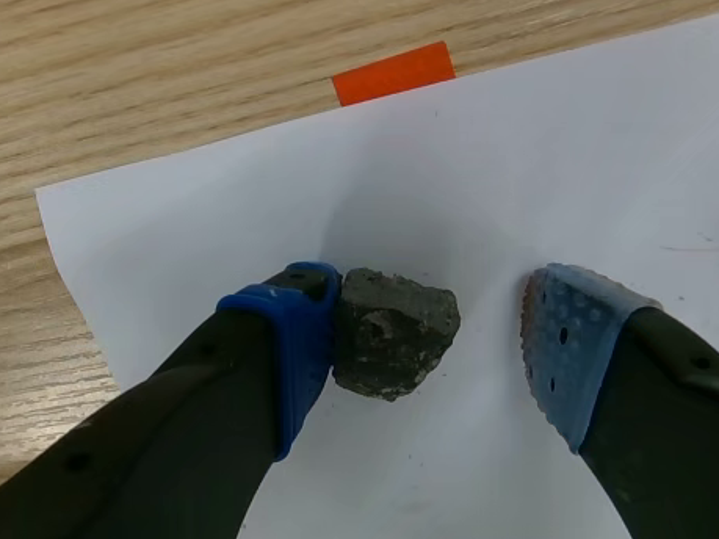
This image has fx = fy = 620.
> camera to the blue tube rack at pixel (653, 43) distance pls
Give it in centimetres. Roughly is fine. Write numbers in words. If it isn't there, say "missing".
missing
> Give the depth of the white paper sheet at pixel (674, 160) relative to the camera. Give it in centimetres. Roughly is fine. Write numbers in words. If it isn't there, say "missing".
Ten centimetres
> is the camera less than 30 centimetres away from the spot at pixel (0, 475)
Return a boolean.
True
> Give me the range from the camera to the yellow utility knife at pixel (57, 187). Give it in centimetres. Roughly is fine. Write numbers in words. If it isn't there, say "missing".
missing
